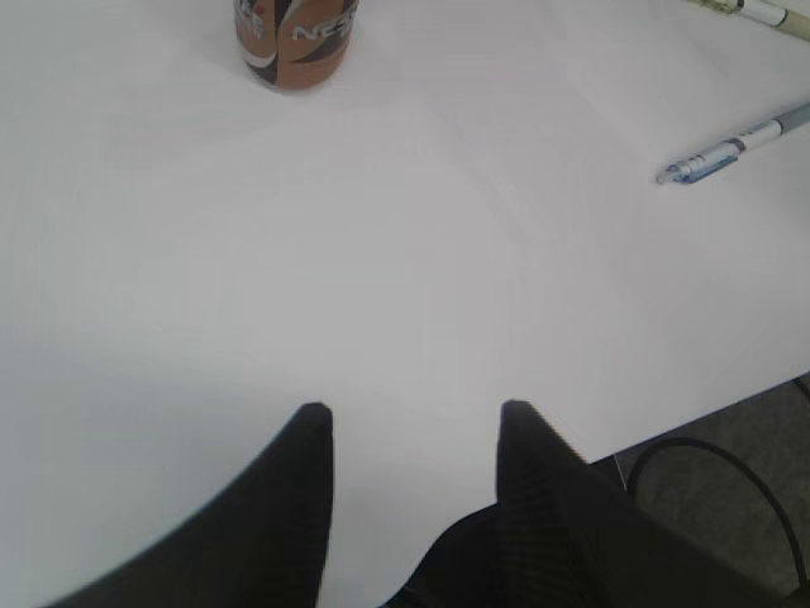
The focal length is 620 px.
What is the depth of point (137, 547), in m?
0.289
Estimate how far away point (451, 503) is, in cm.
32.6
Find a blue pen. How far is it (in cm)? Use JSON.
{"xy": [734, 145], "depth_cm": 38.8}
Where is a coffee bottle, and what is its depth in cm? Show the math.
Location: (298, 41)
Edge pixels: (239, 45), (347, 45)
Size in the image = 347 - 239 = 108 px
Physical size ≈ 5.3 cm
Distance from the camera = focal length · physical size / size in the image = 620 · 5.3 / 108 = 30.4 cm
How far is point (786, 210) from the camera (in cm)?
40.0
